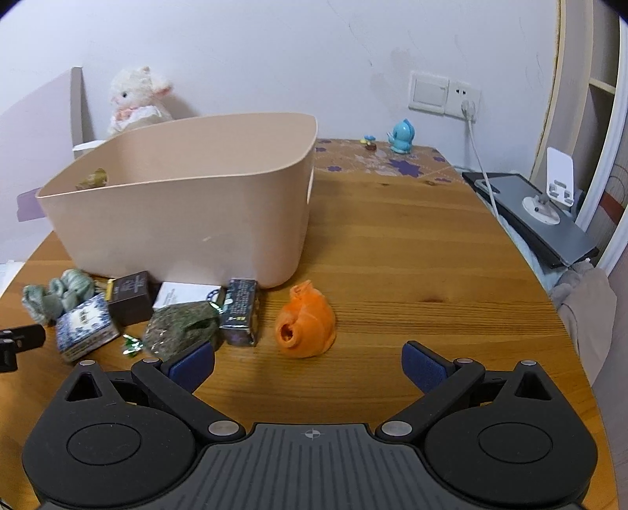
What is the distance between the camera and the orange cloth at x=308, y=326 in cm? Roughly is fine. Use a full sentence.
The estimated depth of the orange cloth at x=308, y=326 from the camera is 21 cm.
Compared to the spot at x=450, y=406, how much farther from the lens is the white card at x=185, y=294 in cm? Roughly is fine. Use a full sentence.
Relative to the spot at x=450, y=406, the white card at x=185, y=294 is further back by 18 cm.
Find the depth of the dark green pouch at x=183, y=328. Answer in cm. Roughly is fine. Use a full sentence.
Relative to the camera, the dark green pouch at x=183, y=328 sits at a depth of 20 cm.
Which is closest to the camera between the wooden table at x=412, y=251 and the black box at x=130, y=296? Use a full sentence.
Measured from the camera, the closer of the wooden table at x=412, y=251 and the black box at x=130, y=296 is the black box.
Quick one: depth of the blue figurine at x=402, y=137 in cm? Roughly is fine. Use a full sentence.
Measured from the camera, the blue figurine at x=402, y=137 is 52 cm away.
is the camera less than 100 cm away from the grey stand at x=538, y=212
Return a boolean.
True
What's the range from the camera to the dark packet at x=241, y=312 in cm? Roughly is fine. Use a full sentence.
The depth at the dark packet at x=241, y=312 is 22 cm.
